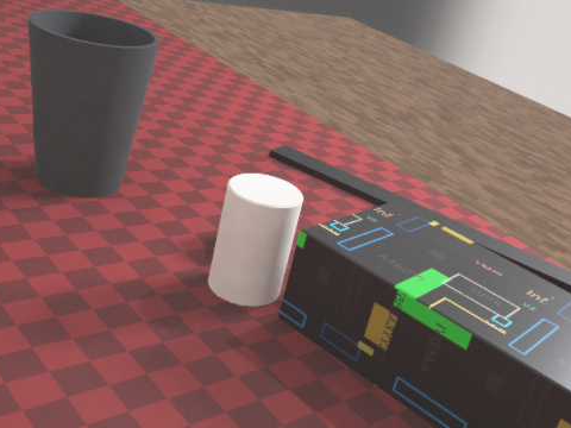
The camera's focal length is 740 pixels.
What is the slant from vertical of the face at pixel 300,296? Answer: 0 degrees
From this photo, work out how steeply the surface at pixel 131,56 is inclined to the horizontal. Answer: 84 degrees
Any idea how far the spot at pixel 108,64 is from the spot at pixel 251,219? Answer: 4.7 inches
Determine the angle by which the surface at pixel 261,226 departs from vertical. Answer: 0 degrees
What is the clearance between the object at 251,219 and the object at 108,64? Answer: 3.5 inches
